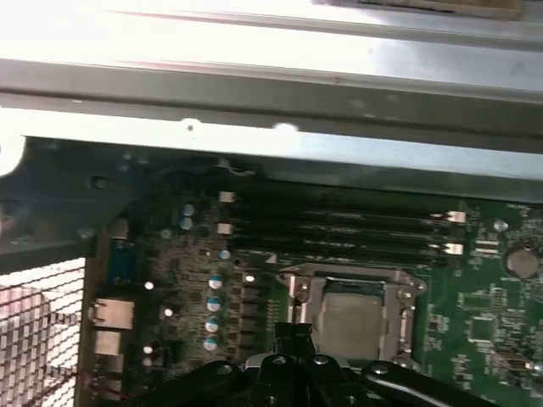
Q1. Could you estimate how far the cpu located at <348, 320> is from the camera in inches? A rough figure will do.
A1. 9in

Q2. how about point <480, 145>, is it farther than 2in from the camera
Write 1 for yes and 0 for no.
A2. 1

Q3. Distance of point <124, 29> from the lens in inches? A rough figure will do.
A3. 10in

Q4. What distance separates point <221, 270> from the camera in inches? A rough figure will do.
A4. 9in

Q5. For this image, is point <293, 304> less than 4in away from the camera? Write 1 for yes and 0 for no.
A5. 0

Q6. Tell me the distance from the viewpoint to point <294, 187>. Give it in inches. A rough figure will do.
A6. 9in

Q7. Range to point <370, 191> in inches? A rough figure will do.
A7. 9in

